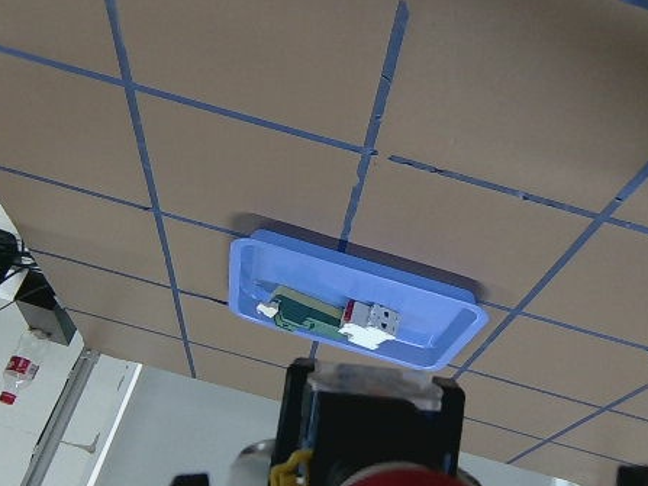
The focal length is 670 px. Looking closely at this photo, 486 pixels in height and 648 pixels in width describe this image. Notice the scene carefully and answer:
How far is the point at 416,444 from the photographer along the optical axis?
162 mm

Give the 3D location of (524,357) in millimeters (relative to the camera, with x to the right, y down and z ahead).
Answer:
(294, 169, 972)

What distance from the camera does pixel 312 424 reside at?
0.520 ft

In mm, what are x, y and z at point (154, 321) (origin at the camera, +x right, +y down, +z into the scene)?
(-306, 142, 1237)

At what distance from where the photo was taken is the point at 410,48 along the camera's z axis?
0.52 meters

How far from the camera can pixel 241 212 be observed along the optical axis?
0.81 meters

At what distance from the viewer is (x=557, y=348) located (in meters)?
0.92

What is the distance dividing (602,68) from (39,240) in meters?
0.85

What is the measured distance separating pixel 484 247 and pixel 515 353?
0.965ft

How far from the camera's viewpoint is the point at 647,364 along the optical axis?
0.89 m

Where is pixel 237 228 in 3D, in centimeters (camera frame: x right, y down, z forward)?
(-10.9, -1.8, 85.0)

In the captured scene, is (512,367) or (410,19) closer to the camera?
(410,19)

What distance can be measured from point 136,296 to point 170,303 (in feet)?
0.19

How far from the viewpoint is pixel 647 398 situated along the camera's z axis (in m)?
0.99

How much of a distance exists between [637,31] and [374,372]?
0.39 meters

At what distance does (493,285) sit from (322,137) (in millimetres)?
305

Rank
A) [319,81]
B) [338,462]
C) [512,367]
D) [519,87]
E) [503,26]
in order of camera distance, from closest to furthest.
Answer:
[338,462]
[503,26]
[519,87]
[319,81]
[512,367]

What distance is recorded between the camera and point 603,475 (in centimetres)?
138.7

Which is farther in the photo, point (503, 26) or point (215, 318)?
point (215, 318)

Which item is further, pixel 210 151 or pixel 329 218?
pixel 329 218

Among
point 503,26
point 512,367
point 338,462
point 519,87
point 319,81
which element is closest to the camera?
point 338,462

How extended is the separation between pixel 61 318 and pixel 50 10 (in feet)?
3.10

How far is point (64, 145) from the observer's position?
0.78m
